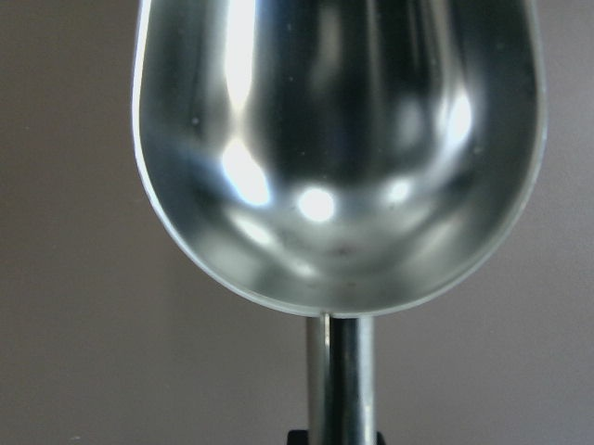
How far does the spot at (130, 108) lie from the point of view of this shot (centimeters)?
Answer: 27.1
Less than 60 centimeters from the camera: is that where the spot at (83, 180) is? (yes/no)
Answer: yes
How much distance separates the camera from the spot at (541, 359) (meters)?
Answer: 0.341
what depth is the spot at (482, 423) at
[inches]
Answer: 13.6
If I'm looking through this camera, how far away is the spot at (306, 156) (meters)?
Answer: 0.135
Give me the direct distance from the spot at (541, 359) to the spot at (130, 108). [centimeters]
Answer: 35.7
